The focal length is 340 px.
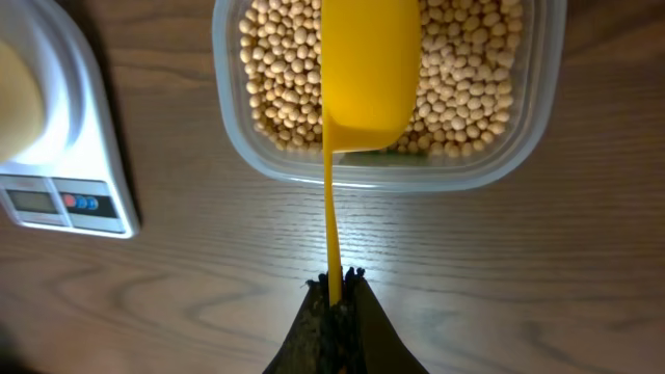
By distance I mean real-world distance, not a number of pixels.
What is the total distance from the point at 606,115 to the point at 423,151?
0.114 m

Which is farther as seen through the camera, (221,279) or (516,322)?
(221,279)

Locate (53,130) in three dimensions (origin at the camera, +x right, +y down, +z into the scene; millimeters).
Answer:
(-224, -45, 271)

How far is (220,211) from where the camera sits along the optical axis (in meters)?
0.296

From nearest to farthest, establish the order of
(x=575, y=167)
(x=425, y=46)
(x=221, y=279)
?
(x=425, y=46)
(x=575, y=167)
(x=221, y=279)

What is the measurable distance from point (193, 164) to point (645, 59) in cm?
31.4

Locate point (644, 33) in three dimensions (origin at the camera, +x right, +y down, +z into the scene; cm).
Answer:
(17.1, -8.2, 18.2)

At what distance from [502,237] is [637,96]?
113 millimetres

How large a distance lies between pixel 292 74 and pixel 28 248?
0.410 metres

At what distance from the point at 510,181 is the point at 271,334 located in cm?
25.0

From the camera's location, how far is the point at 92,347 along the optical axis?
0.413m

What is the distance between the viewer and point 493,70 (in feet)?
0.539

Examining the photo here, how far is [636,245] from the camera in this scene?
214 mm

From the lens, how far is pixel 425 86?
183mm

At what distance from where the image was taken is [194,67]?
261 mm

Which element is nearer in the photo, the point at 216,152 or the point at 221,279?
the point at 216,152

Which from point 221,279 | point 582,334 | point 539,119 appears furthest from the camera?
point 221,279

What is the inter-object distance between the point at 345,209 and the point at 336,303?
0.612 ft

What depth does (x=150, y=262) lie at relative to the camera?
34.0 centimetres

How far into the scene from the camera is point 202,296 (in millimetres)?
334

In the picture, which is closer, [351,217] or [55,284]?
[351,217]

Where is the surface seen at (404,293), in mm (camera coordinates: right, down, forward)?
(61, 87, 271)

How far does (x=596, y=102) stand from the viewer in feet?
0.646
